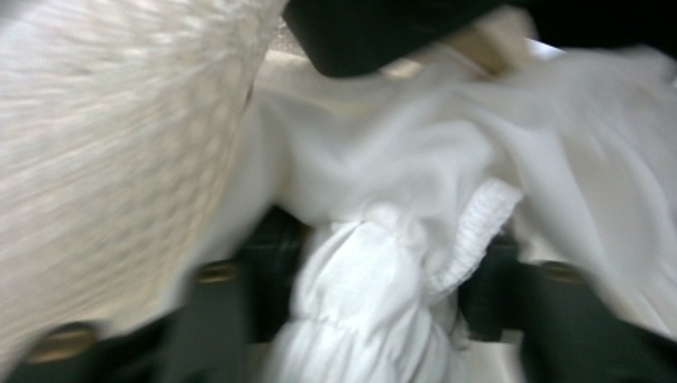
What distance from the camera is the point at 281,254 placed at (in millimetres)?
78

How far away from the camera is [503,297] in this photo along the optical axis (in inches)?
3.06

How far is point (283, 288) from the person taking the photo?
0.079 metres

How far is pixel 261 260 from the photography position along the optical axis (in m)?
0.077

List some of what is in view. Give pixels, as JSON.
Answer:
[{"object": "white garment", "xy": [399, 136]}]

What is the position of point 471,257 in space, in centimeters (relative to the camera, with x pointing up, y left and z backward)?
(-1.5, -3.0, -7.9)

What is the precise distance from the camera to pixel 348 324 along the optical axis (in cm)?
7.1

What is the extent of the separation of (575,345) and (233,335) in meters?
0.053

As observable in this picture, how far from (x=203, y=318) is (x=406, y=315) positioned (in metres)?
0.040

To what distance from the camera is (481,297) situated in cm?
7.8

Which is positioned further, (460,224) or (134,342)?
(460,224)

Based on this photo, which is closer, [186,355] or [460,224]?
[186,355]

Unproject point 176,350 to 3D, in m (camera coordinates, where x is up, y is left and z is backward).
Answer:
(-0.024, 0.025, -0.052)

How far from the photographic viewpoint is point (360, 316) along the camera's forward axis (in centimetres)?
7.0

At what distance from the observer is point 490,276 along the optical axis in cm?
7.7

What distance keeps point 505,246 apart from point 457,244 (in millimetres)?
10
